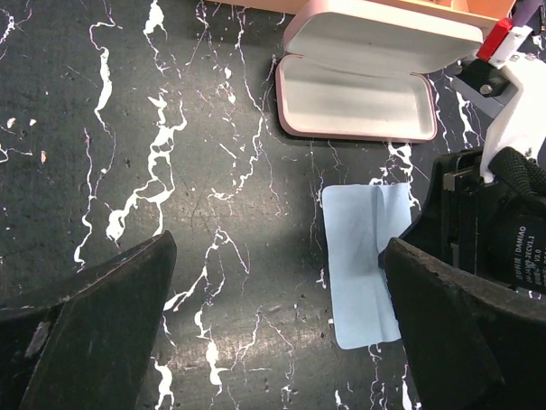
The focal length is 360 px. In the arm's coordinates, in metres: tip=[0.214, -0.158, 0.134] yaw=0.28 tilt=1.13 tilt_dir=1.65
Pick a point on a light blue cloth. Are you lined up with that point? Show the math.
Light blue cloth: at (364, 215)
Spot straight below the gripper: (215, 257)
Offset right in the picture ≈ 0.129 m
Offset up in the picture ≈ 0.041 m
Picture right, in the arm's axes = (cos(yaw), sin(yaw)) = (cos(0.28), sin(0.28)) = (0.961, 0.276)
Picture up, in the arm's axes = (-sin(yaw), cos(yaw)) = (-0.276, 0.961)
Move = offset right · picture right + offset up · picture up = 0.129 · (0.961, 0.276) + 0.041 · (-0.276, 0.961) = (0.113, 0.075) m
New position = tip + move = (0.214, -0.158) + (0.113, 0.075) = (0.327, -0.083) m
Length of the move = √(0.113² + 0.075²) = 0.136 m
Lined up (within 0.02 m)? 0.136 ≥ 0.02, so no
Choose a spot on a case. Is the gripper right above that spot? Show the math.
Case: at (352, 83)
Spot straight below the gripper: (215, 257)
Offset right in the picture ≈ 0.118 m
Offset up in the picture ≈ 0.164 m
Picture right, in the arm's axes = (cos(yaw), sin(yaw)) = (cos(0.28), sin(0.28)) = (0.961, 0.276)
Picture up, in the arm's axes = (-sin(yaw), cos(yaw)) = (-0.276, 0.961)
Move = offset right · picture right + offset up · picture up = 0.118 · (0.961, 0.276) + 0.164 · (-0.276, 0.961) = (0.068, 0.190) m
New position = tip + move = (0.214, -0.158) + (0.068, 0.190) = (0.282, 0.032) m
Length of the move = √(0.068² + 0.190²) = 0.202 m
Lined up (within 0.02 m)? 0.202 ≥ 0.02, so no
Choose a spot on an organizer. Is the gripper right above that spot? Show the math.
Organizer: at (478, 3)
Spot straight below the gripper: (215, 257)
Offset right in the picture ≈ 0.285 m
Offset up in the picture ≈ 0.298 m
Picture right, in the arm's axes = (cos(yaw), sin(yaw)) = (cos(0.28), sin(0.28)) = (0.961, 0.276)
Picture up, in the arm's axes = (-sin(yaw), cos(yaw)) = (-0.276, 0.961)
Move = offset right · picture right + offset up · picture up = 0.285 · (0.961, 0.276) + 0.298 · (-0.276, 0.961) = (0.192, 0.365) m
New position = tip + move = (0.214, -0.158) + (0.192, 0.365) = (0.406, 0.207) m
Length of the move = √(0.192² + 0.365²) = 0.412 m
Lined up (within 0.02 m)? 0.412 ≥ 0.02, so no
